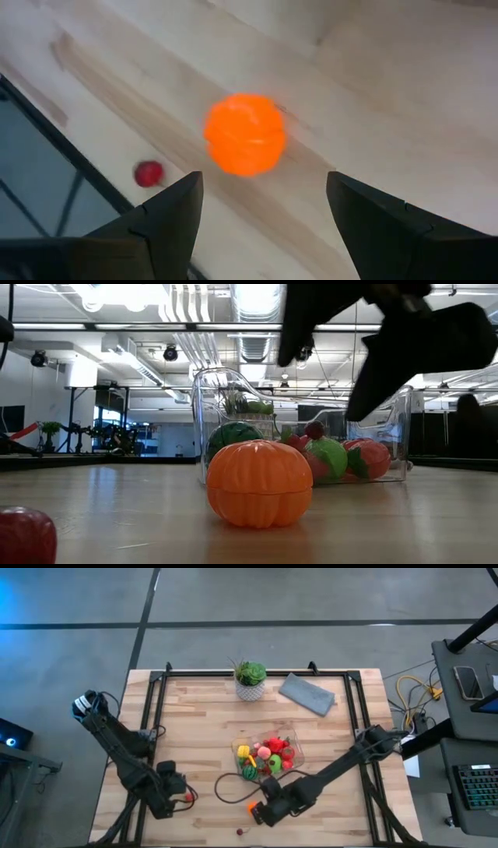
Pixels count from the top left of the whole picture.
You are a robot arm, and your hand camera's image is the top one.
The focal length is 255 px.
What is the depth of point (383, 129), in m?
0.147
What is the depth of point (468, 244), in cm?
4.8
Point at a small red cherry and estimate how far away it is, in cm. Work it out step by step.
Position in the image: (148, 174)
Edges: (134, 174), (164, 174)
Apparent span = 164 − 134 = 30 px
Physical span ≈ 2.3 cm
Depth = focal length × physical span / apparent span = 255 × 2.3 / 30 = 19.6 cm
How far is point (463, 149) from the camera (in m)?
0.133
